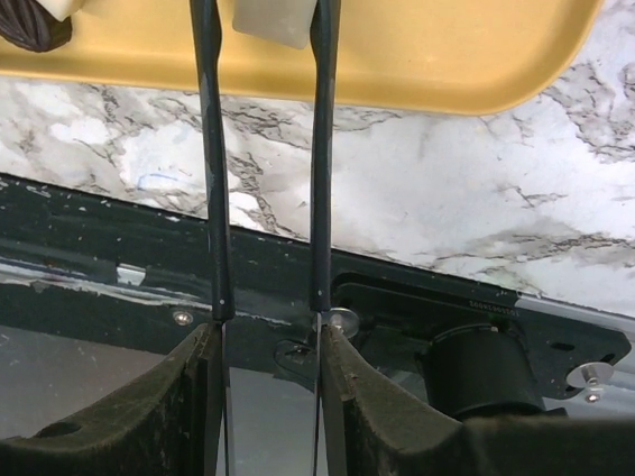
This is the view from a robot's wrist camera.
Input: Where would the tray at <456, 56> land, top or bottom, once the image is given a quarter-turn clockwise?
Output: bottom
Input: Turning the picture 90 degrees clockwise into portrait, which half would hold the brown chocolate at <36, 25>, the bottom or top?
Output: top
